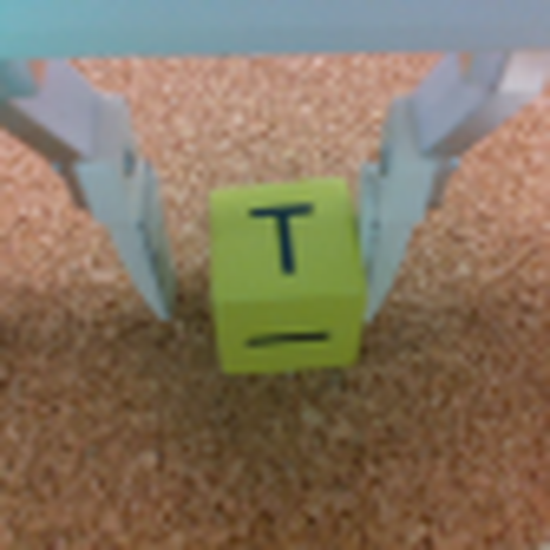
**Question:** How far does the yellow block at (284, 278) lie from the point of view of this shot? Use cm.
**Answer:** 17 centimeters

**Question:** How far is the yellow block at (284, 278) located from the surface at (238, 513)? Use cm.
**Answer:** 5 centimeters

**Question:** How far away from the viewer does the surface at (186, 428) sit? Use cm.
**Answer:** 17 centimeters

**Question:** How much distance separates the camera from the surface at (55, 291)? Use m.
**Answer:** 0.19 meters

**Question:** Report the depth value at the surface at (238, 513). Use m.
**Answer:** 0.15 meters

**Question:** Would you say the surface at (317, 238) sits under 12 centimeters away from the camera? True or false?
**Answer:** false

